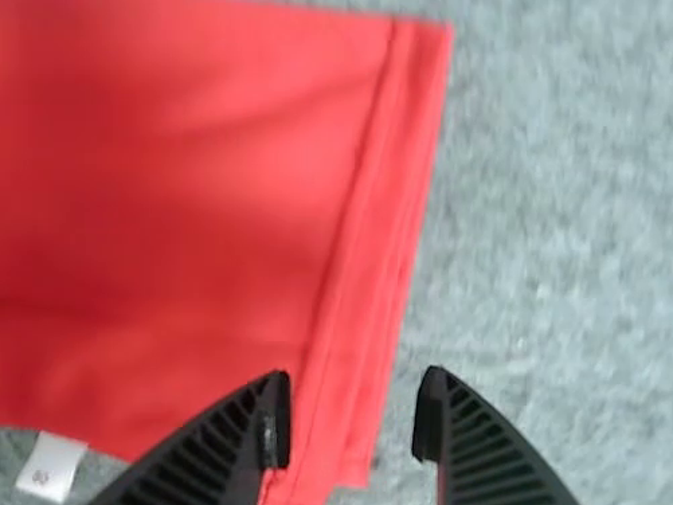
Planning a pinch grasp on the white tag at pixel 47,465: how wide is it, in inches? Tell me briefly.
0.6 in
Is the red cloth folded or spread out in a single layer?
The red cloth is folded, with its layered edges showing.
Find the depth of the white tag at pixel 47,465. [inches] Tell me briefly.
Around 7.2 in.
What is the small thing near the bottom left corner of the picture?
It is a white label attached to the edge of the fabric.
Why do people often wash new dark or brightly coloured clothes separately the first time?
The dye can run and stain other clothes.
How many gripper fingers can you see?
Two fingers.
